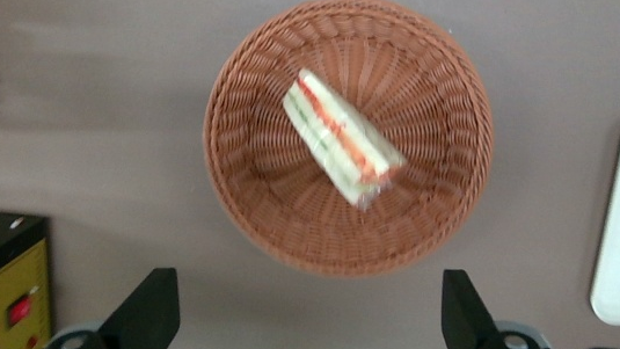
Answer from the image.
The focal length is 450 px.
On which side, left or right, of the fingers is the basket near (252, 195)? left
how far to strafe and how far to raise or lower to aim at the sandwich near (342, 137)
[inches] right 0.4 inches, up 0.2 inches
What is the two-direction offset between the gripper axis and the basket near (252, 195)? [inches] left 3.6 inches, down 2.9 inches
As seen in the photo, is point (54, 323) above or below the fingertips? below
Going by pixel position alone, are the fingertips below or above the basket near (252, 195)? below
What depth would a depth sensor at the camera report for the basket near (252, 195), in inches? 19.5 inches
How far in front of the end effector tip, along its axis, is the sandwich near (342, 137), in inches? 9.8 inches
